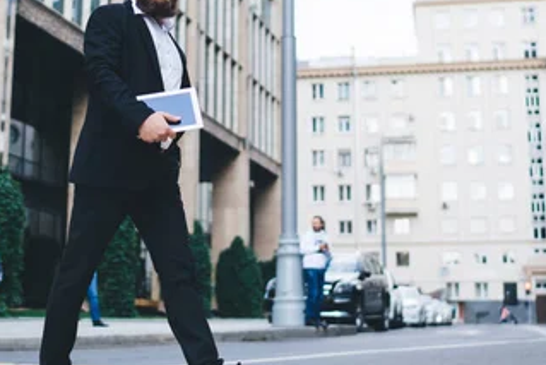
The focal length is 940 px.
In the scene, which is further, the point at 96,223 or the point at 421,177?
the point at 421,177

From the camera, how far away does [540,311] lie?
70.0m

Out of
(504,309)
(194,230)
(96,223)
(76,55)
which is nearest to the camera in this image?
(96,223)

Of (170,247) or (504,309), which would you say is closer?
(170,247)

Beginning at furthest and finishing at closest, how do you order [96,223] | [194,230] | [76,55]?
[194,230]
[76,55]
[96,223]

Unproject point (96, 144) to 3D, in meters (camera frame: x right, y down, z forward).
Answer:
(-0.72, -0.15, 3.82)

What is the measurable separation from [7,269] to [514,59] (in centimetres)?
6139

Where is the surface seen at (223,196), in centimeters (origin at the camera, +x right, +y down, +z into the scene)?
(-213, 58, 4021)

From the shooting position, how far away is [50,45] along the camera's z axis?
2511 centimetres

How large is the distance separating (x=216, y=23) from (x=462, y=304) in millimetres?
42033

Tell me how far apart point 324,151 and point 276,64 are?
30496mm

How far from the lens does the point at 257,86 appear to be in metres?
43.4

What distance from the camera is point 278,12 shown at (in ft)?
156

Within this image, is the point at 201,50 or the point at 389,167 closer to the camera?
the point at 201,50

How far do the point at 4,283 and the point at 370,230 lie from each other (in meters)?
56.7

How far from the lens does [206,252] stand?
32920 mm

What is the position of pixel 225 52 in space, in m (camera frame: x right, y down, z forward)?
(-1.97, -5.34, 38.32)

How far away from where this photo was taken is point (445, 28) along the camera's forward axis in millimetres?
79271

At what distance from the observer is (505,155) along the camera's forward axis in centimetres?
7446

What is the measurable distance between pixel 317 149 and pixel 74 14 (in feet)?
176

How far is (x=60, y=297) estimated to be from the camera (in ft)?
12.4

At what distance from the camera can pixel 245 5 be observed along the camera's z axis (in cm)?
4140

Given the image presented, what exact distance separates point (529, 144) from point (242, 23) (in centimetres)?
3970
